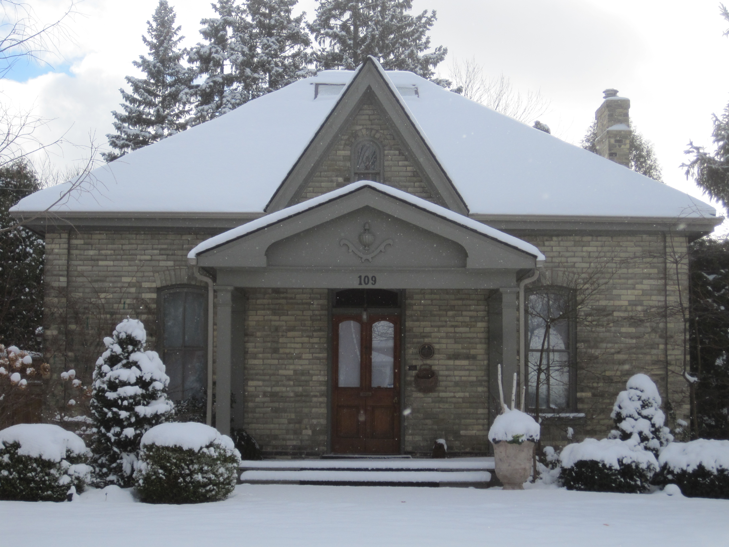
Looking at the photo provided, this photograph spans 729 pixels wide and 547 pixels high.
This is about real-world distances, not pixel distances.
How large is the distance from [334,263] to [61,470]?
160 inches

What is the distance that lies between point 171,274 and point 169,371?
1.64 m

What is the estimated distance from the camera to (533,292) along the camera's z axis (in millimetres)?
10859

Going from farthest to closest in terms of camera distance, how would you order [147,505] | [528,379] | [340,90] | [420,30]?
[420,30]
[340,90]
[528,379]
[147,505]

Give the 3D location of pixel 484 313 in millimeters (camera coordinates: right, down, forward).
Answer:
(1996, 660, 10773)

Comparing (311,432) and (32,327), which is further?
(32,327)

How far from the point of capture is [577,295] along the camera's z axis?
10578 mm

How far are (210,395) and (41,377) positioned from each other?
3527mm

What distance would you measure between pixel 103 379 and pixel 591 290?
7494 millimetres

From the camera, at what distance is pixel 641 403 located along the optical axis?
8.70 meters

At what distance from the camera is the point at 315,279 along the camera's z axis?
8.77 meters

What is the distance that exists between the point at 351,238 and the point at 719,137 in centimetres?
1066

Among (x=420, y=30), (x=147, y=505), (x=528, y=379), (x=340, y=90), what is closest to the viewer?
(x=147, y=505)

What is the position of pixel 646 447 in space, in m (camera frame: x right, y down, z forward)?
(3.71, 2.29, 8.52)

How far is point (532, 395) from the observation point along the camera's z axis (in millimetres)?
10969

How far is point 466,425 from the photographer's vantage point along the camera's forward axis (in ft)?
34.7

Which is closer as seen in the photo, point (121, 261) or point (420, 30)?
point (121, 261)

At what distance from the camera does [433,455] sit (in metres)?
10.2

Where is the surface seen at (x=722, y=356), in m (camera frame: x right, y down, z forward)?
(6.18, 1.43, 11.20)

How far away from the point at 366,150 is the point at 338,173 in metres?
0.64

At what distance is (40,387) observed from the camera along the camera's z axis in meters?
10.7

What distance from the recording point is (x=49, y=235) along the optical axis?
1070cm

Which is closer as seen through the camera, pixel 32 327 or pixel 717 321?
pixel 717 321
